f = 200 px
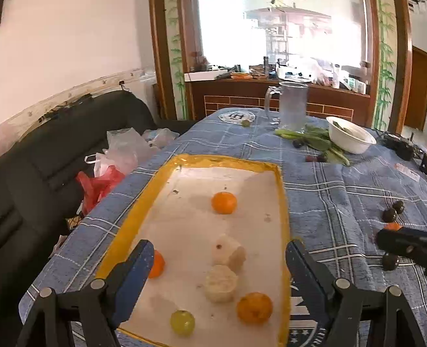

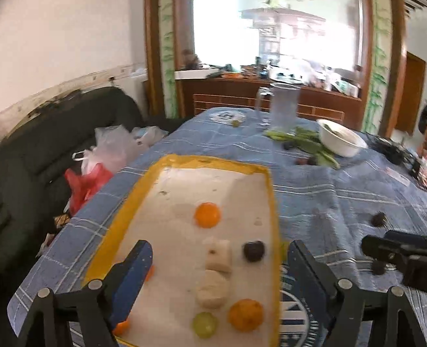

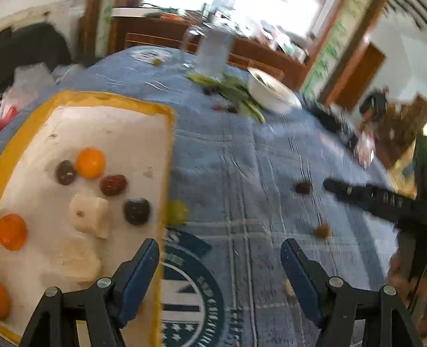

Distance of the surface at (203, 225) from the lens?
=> ~7.8 inches
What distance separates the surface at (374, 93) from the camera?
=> ~88.9 inches
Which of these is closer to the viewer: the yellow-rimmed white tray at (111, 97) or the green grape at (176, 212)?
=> the green grape
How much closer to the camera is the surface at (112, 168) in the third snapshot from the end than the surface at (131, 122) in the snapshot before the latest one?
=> 19.8 inches
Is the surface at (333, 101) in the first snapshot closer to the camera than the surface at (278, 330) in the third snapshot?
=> no
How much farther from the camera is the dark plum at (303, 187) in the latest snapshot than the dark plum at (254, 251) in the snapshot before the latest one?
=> 2.4 inches
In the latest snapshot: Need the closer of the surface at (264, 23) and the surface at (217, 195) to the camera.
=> the surface at (217, 195)
